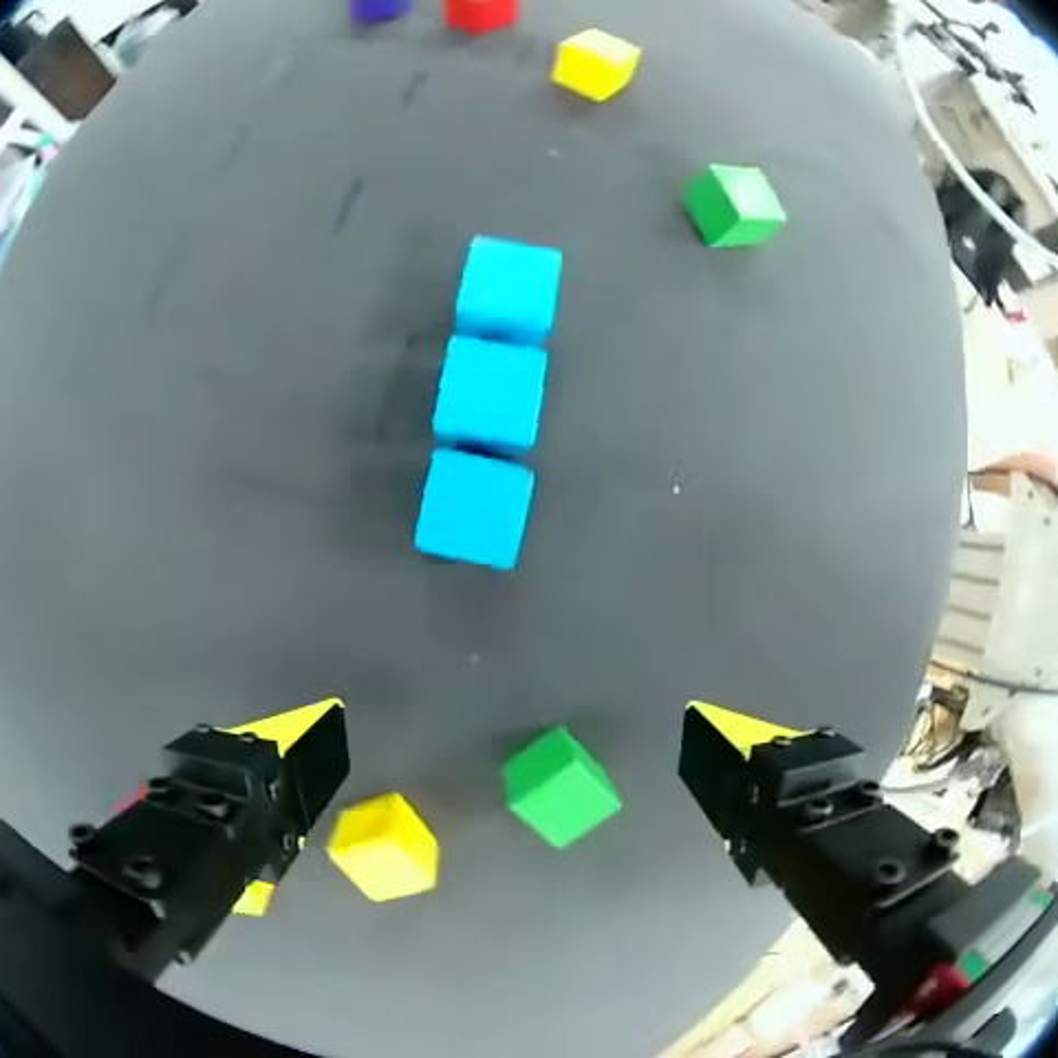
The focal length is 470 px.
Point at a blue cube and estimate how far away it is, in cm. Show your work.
Position in the image: (474, 512)
Endpoints: (463, 560), (486, 456)
Apparent size = sqrt((486 - 463)**2 + (560 - 456)**2) = 107 px
True size ~ 3.1 cm
Distance from the camera = focal length * true size / apparent size = 470 * 3.1 / 107 = 13.6 cm
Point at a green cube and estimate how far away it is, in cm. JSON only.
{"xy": [563, 794], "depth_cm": 14.3}
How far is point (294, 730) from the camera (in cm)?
8.4
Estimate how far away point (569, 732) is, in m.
0.171
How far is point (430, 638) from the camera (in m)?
0.164
